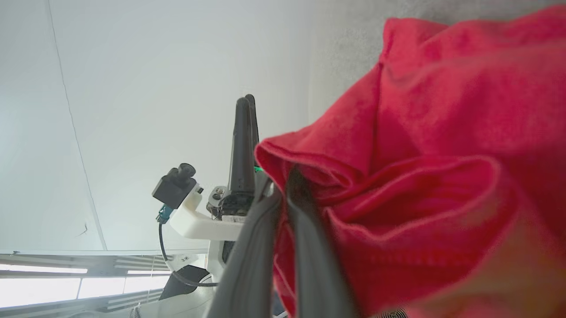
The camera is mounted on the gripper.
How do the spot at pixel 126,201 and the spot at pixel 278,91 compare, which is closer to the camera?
Between the spot at pixel 126,201 and the spot at pixel 278,91, the one that comes first in depth is the spot at pixel 278,91.
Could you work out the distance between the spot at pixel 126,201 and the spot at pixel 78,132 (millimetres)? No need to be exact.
A straight line from the spot at pixel 126,201 to the spot at pixel 78,132 would be 282 mm long.
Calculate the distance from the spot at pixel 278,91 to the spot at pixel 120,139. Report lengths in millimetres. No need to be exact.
The vector from the spot at pixel 278,91 to the spot at pixel 120,139 has a length of 542 mm.
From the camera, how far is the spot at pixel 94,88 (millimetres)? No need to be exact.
From where the picture was taken, the spot at pixel 94,88 is about 632 mm away.
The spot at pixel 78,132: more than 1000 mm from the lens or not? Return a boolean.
false
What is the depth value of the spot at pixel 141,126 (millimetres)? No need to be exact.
In camera coordinates, the spot at pixel 141,126 has a depth of 684 mm.
